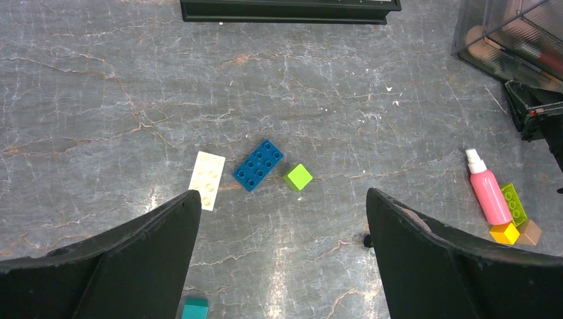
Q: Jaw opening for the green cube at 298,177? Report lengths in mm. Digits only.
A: 29
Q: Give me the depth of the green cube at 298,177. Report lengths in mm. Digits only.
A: 356
